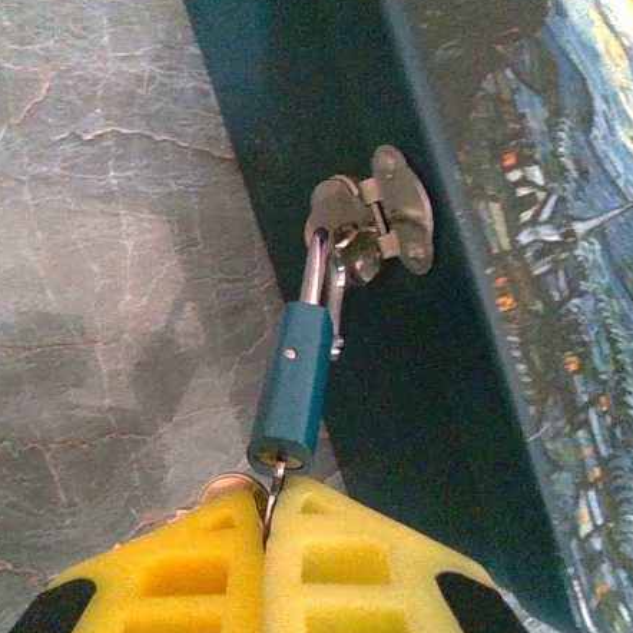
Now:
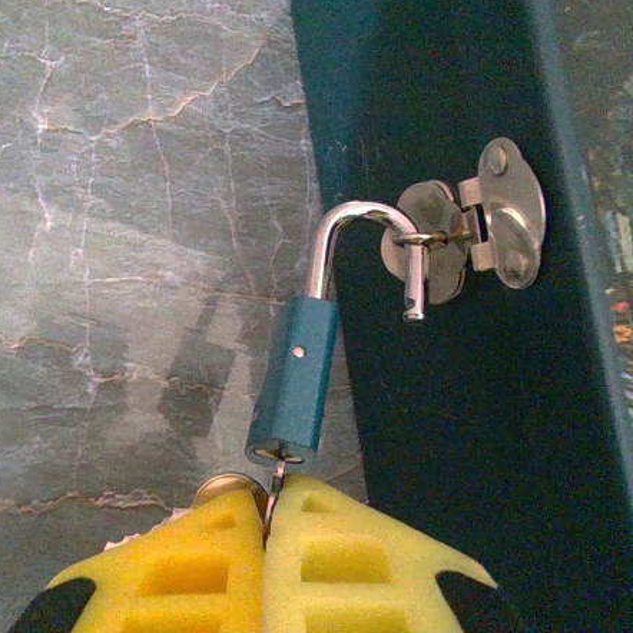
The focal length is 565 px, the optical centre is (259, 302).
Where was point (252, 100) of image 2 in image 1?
[49, 140]
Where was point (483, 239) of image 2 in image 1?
moved
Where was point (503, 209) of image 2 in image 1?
moved
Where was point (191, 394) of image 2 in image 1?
[24, 456]
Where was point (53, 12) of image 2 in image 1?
out of view
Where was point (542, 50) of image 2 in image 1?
moved
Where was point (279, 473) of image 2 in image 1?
on the gripper
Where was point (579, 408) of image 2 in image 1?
moved
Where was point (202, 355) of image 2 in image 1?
[31, 415]
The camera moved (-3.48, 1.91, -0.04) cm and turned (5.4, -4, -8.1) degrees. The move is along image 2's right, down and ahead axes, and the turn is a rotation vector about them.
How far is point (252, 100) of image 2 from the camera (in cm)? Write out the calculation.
In image 1: (49, 140)
Lens distortion: small
With the camera's turn undone = (49, 140) rotated by (-5.4, 4, 8.1) degrees = (117, 175)
Parallax in x = 117 − 252 = -135 px
Pixels from centre = 117 − 259 = -142 px
Depth = (focal length × move right − pixels from centre × move ahead) ÷ parallax = (565 × (-3.48) − (-142) × (-0.04)) ÷ (-135) = (-1966.2 − 5.68) ÷ (-135) = -1971.88 ÷ (-135) = 14.6 cm
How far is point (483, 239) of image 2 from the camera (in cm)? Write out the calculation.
In image 1: it moved, so can't triangulate
Estimated depth ≈ 8.9 cm
